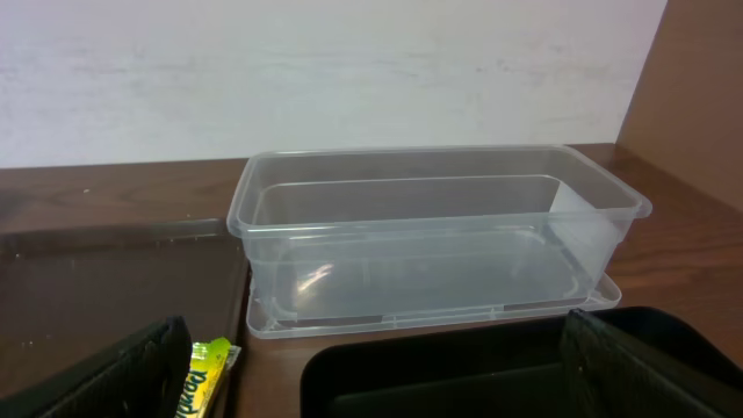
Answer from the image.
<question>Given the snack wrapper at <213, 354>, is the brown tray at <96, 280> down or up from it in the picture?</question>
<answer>Up</answer>
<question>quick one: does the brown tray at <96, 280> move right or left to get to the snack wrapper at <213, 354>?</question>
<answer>Right</answer>
